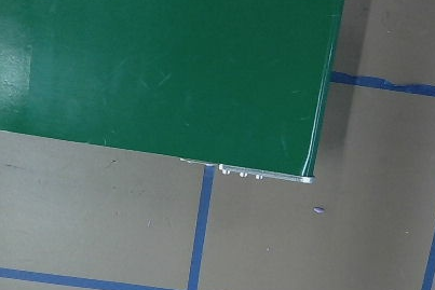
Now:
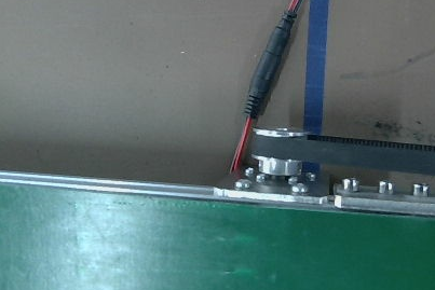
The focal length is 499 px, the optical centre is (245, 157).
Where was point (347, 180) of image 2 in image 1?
out of view
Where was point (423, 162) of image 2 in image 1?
out of view
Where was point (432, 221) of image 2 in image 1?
out of view
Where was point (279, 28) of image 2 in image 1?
out of view
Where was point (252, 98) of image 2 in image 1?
out of view
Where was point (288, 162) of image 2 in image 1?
out of view
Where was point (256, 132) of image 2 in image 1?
out of view
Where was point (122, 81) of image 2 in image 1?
out of view
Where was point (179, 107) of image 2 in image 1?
out of view
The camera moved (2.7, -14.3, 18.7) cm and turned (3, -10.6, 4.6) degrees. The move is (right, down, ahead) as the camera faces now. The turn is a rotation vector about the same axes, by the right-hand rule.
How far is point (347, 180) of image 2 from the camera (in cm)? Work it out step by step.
Match in image 1: out of view, so can't triangulate
Depth ≈ 21.2 cm
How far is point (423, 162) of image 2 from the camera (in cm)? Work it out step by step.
Match in image 1: out of view, so can't triangulate
Depth ≈ 20.3 cm
